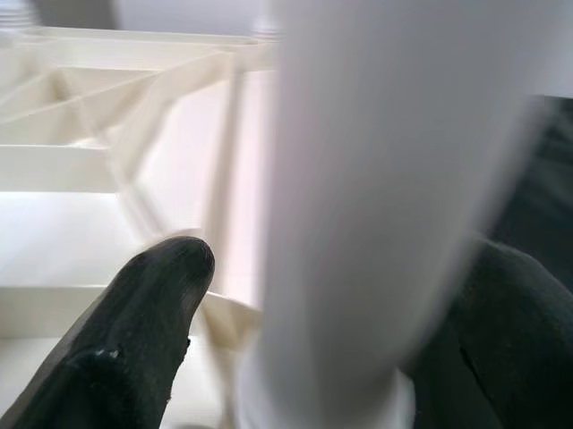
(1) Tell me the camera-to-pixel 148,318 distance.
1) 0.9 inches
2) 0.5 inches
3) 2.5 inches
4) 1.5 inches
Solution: 3) 2.5 inches
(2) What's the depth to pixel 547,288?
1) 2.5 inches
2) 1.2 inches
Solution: 1) 2.5 inches
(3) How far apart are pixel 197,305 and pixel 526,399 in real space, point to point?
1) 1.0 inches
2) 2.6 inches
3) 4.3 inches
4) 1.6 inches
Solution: 2) 2.6 inches
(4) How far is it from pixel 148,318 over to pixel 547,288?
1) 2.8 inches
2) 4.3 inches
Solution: 1) 2.8 inches
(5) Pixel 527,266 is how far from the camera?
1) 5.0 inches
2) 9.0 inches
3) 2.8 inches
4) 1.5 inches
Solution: 3) 2.8 inches
